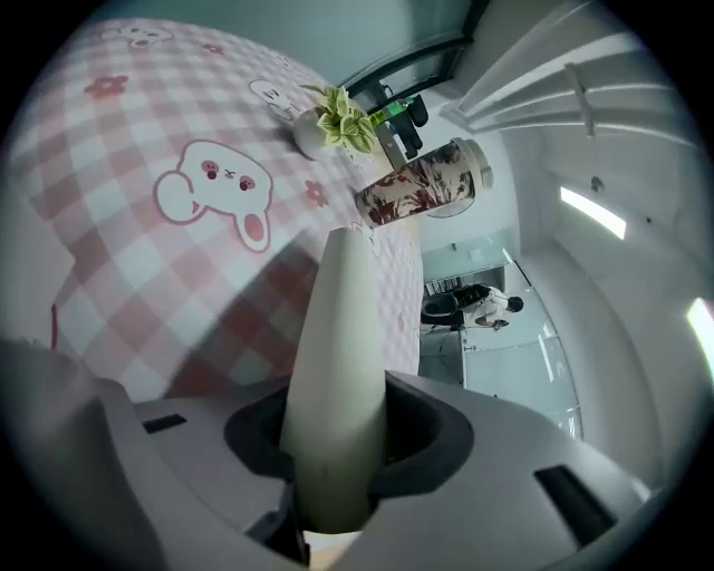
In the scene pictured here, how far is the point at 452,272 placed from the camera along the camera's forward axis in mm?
3473

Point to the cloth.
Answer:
(134, 155)

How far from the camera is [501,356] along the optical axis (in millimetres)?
1823

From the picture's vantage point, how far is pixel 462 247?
120.72 inches

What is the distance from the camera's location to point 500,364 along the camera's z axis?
1772 mm

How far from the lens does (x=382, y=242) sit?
28.6 cm

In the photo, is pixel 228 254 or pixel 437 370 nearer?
pixel 228 254

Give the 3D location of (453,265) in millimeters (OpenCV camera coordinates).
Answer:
(2163, -455, 3376)

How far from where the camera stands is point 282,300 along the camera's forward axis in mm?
107

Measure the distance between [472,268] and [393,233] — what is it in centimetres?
383.0

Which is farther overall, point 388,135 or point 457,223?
point 457,223

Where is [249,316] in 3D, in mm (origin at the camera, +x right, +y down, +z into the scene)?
(-60, 17, 85)

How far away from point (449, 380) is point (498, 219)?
2987 mm

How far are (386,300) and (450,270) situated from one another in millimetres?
3850

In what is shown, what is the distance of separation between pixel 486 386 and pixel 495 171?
10.963ft

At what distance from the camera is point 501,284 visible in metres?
2.833

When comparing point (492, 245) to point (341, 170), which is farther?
point (492, 245)

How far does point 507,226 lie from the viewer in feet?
8.211
